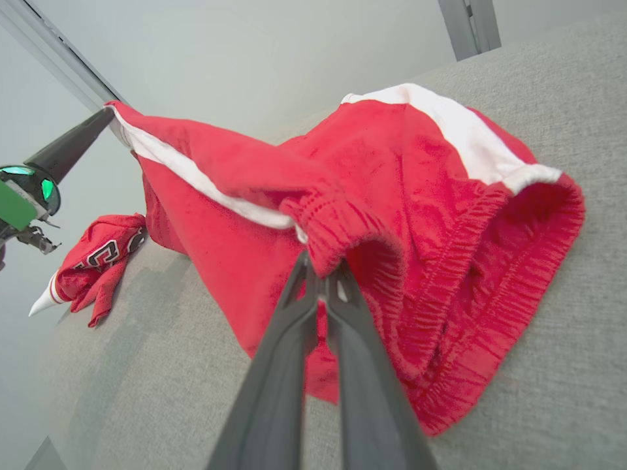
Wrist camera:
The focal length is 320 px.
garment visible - Yes
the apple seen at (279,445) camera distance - Not in this picture
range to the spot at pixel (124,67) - 91 cm
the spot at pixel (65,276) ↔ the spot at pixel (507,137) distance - 50 cm
